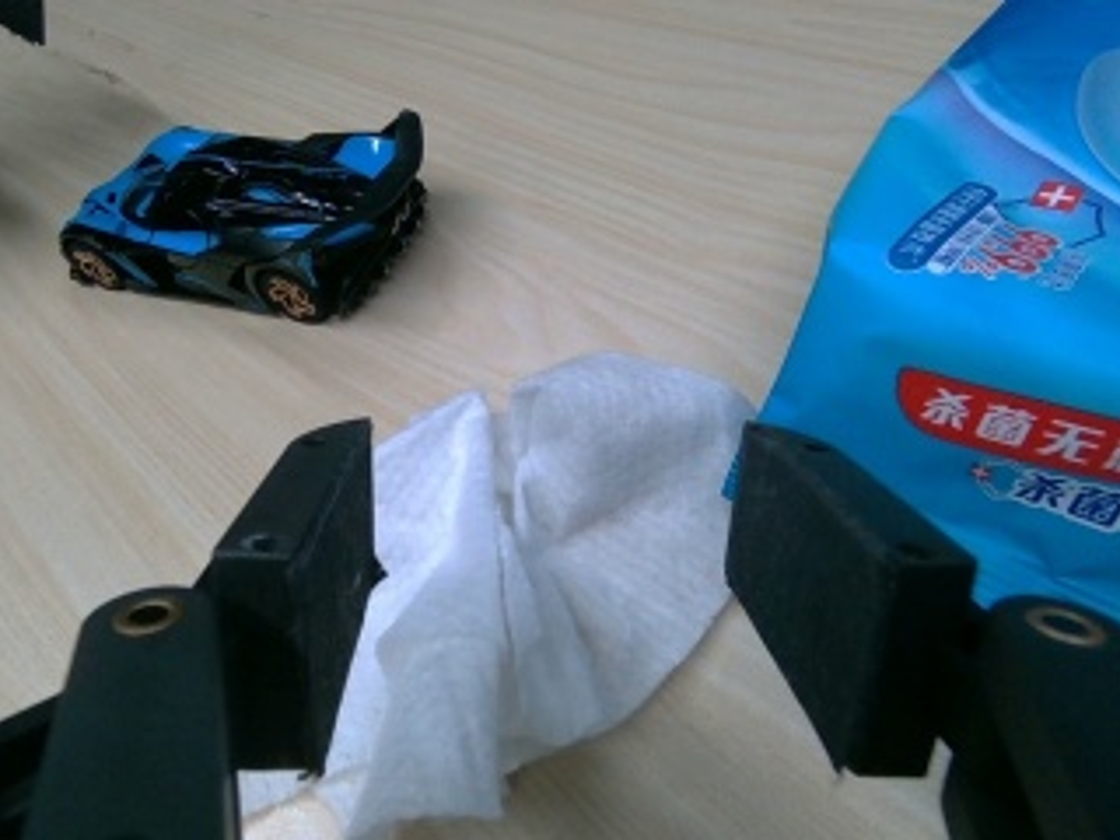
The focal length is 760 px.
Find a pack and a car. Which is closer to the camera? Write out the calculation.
Pack: at (1002, 365), depth ≈ 11.3 cm
Car: at (264, 225), depth ≈ 23.4 cm
Depths: 11.3 < 23.4
Closer: pack
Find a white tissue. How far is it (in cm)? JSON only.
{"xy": [554, 512], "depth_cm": 17.4}
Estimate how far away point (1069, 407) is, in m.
0.109
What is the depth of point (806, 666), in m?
0.082
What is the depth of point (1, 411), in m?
0.249
